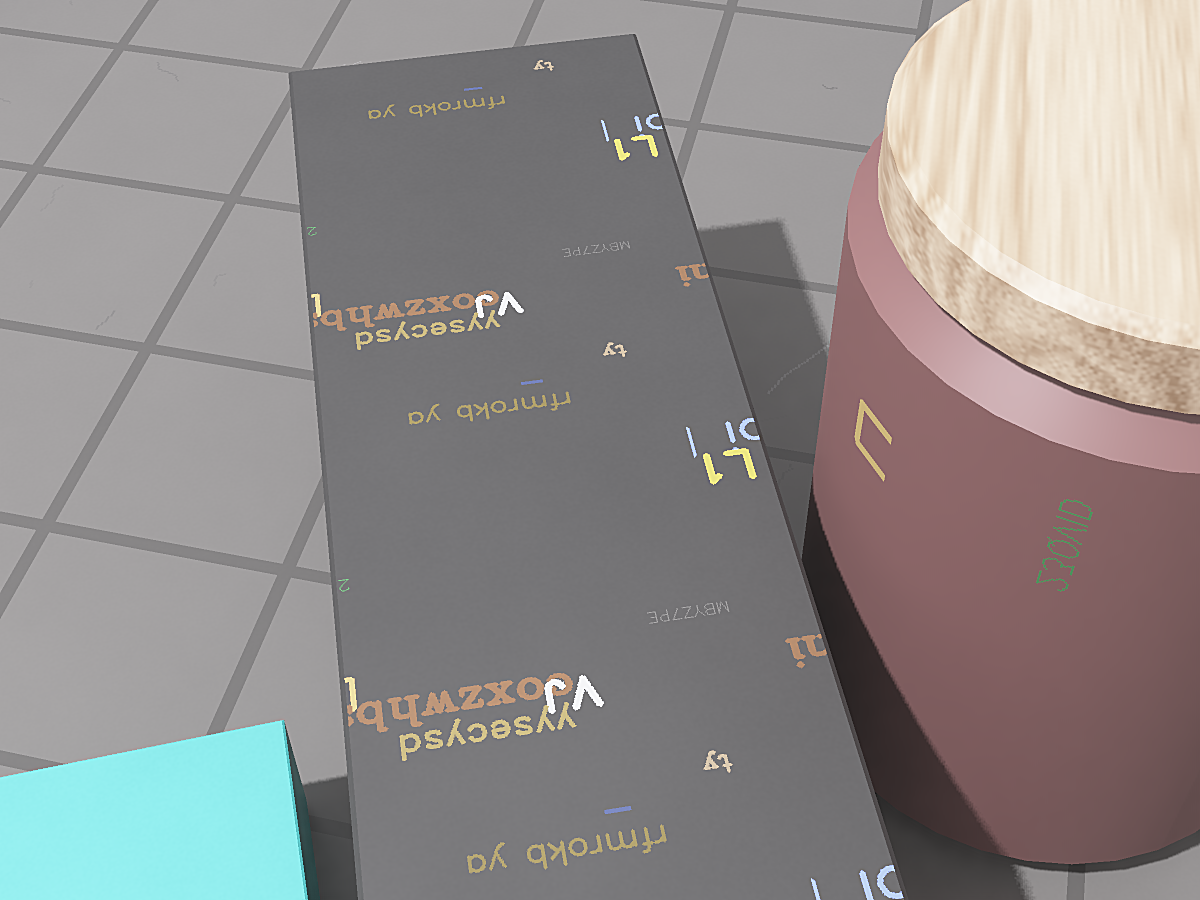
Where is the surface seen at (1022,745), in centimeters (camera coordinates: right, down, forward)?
(6.6, 4.6, 26.5)

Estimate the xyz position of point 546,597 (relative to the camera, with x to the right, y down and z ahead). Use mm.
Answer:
(-8, 22, 247)

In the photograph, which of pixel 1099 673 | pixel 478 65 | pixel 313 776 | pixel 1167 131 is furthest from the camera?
pixel 478 65

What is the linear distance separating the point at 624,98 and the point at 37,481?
0.147m

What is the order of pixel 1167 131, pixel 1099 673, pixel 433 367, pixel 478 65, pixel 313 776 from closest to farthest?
1. pixel 1167 131
2. pixel 1099 673
3. pixel 433 367
4. pixel 313 776
5. pixel 478 65

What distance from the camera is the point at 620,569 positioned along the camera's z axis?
0.250m

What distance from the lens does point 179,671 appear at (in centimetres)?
32.4

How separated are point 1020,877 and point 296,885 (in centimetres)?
12.4

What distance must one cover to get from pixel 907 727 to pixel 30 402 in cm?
20.6

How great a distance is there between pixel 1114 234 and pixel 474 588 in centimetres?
10.2

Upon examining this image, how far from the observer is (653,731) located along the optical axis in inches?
9.14

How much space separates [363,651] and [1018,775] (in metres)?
0.108

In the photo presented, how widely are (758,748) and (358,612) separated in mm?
61

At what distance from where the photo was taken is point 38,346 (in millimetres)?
382

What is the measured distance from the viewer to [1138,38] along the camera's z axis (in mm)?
239

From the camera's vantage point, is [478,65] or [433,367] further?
[478,65]

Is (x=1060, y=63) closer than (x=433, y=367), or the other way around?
(x=1060, y=63)

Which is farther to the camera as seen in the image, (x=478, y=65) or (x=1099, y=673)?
(x=478, y=65)

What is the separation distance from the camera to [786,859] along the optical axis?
0.219 metres

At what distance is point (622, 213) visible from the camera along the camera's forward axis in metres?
0.303

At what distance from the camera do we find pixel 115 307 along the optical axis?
390mm

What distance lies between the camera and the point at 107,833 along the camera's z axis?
10.66 inches

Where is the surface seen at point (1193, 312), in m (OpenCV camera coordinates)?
(0.071, -0.016, 0.202)
